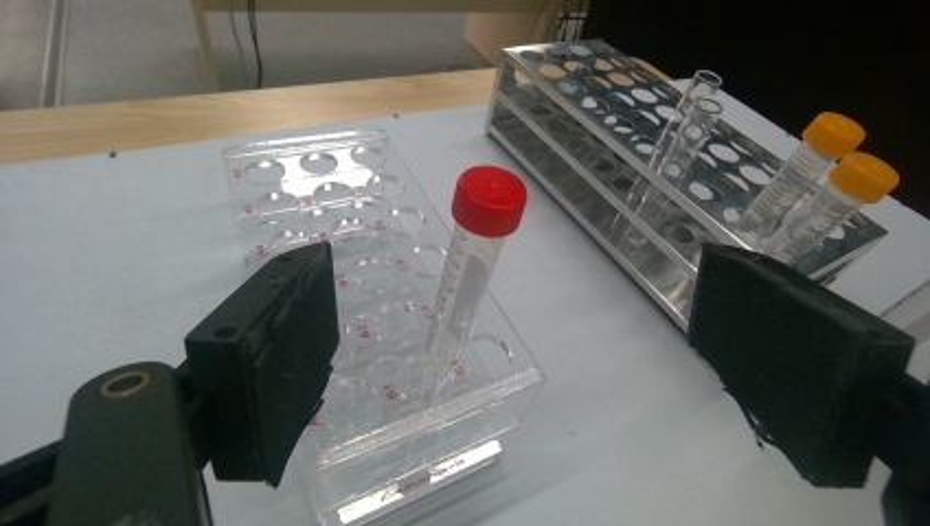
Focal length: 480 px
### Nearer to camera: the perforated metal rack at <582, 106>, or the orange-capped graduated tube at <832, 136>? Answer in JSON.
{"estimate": "orange-capped graduated tube"}

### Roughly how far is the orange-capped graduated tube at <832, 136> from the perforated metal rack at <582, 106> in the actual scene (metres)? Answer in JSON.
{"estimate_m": 0.136}

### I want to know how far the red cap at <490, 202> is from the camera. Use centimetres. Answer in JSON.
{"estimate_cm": 13.2}

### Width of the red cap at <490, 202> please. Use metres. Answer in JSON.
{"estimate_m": 0.021}

